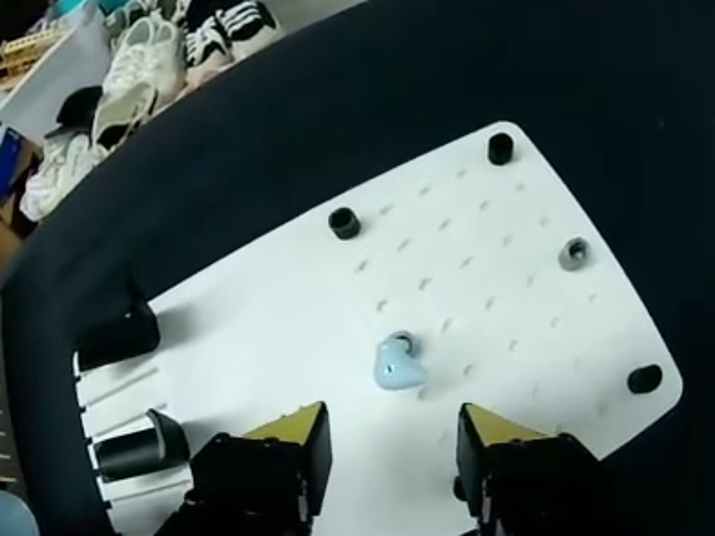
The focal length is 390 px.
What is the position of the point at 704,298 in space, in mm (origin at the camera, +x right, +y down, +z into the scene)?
(163, 15, 127)

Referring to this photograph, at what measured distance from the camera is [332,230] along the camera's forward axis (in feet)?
0.553

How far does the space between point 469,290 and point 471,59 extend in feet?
0.503

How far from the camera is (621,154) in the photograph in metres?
0.162

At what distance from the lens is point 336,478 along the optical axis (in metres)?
0.140

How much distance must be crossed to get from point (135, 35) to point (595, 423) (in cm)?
100.4

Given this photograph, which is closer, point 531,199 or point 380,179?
point 531,199

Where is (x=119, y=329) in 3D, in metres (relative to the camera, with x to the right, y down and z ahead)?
(-0.120, 0.031, 0.165)

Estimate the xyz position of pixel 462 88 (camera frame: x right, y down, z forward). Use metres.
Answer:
(0.059, -0.105, 0.201)

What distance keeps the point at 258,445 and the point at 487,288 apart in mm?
108

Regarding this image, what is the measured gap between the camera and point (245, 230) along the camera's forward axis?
0.202m

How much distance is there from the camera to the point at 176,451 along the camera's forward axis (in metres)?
0.139

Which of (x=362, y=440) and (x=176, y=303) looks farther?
(x=176, y=303)

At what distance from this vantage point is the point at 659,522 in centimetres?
10.0

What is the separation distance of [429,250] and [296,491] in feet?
0.382

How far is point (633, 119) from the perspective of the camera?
16.7cm

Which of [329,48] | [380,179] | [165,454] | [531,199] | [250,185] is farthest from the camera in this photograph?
[329,48]

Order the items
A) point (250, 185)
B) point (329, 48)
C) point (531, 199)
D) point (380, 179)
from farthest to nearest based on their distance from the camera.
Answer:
point (329, 48) > point (250, 185) > point (380, 179) > point (531, 199)

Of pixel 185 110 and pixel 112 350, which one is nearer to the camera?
pixel 112 350

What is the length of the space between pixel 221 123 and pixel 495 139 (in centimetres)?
18.2

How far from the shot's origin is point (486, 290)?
151 millimetres

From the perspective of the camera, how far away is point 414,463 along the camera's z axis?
0.135 meters

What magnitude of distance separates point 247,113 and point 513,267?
19.4 centimetres
